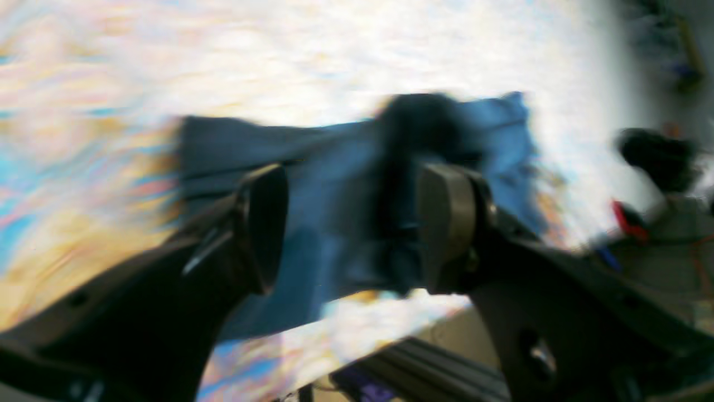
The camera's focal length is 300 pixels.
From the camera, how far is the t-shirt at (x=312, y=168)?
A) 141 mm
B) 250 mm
B) 250 mm
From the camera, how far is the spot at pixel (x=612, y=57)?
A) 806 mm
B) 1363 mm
A) 806 mm
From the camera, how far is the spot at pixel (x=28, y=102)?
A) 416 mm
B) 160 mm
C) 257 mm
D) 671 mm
B) 160 mm
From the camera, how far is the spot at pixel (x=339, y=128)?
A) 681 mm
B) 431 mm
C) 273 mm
C) 273 mm
